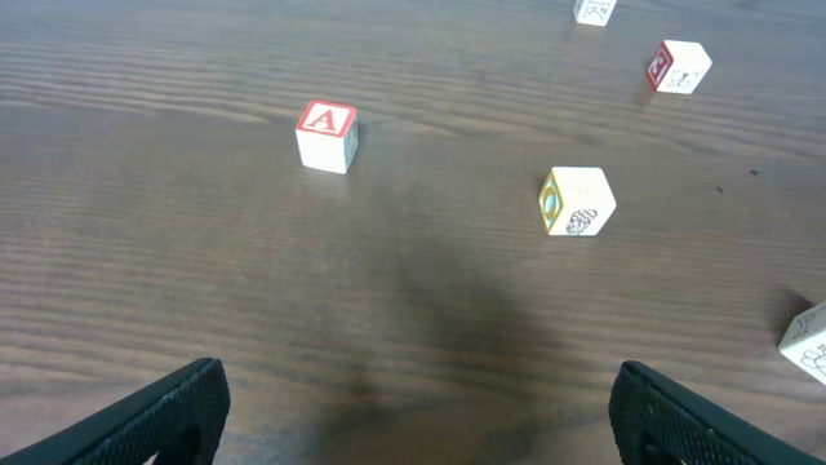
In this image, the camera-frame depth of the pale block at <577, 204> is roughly 230 millimetres.
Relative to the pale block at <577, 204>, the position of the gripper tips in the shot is lower.
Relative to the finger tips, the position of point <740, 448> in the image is lower.
